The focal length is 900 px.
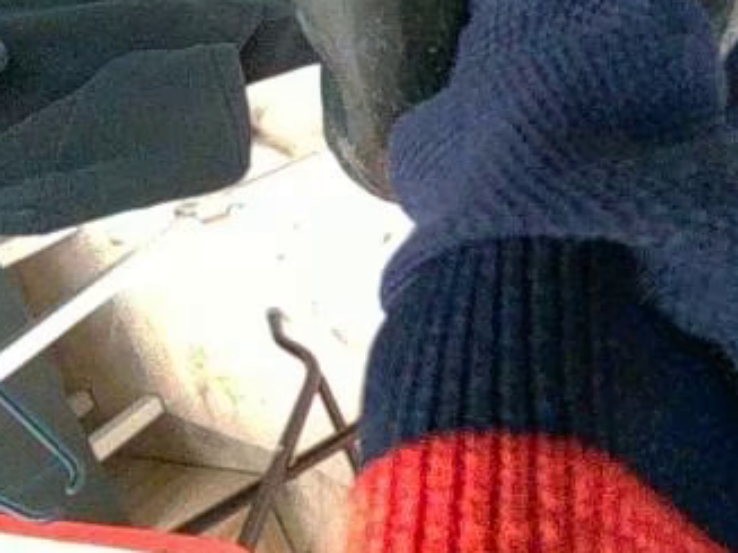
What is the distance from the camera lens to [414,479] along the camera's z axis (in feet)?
0.191

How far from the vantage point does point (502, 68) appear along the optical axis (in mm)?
57

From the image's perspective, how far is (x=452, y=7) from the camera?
0.064 m

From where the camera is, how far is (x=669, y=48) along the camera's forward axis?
0.176ft

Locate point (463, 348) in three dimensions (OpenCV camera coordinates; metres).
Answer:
(0.006, 0.005, 0.059)

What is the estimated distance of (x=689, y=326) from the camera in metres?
0.062

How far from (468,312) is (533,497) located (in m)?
0.012

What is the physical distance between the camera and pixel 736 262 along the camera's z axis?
0.058 m

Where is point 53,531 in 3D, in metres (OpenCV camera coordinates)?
(-0.217, 0.177, 0.666)

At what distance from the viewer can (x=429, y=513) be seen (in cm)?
5.7

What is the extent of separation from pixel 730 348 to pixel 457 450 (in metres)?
0.021

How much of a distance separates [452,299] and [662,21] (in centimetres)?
2.2

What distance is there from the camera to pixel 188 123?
74.9cm

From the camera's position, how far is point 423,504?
0.058 m

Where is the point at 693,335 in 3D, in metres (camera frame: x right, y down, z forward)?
(0.023, 0.004, 0.062)
